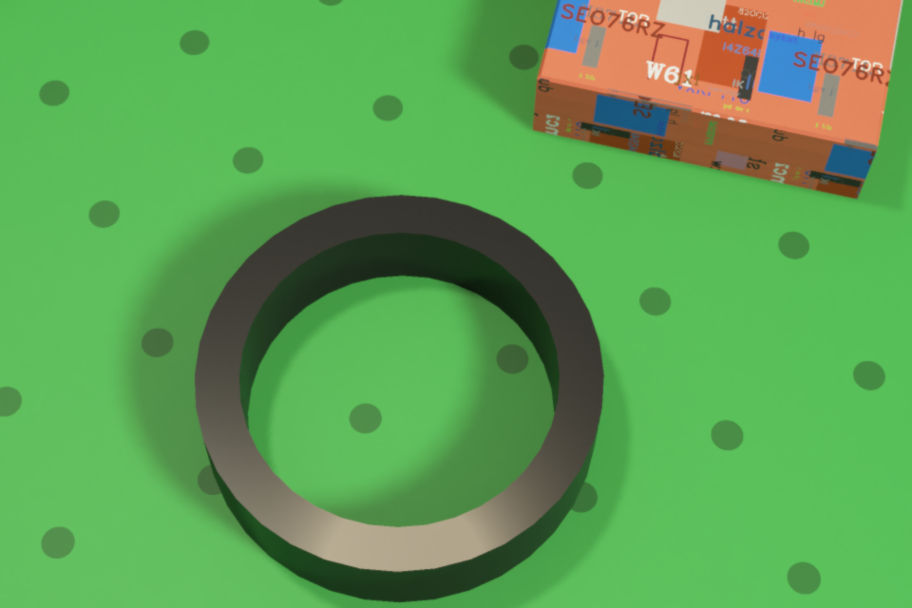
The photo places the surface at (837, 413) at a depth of 48.7 centimeters.
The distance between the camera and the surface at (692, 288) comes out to 50.2 centimeters.
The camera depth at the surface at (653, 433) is 48.5 centimeters.
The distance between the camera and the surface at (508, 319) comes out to 49.8 centimeters.
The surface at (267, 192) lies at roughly 51.3 centimeters from the camera.
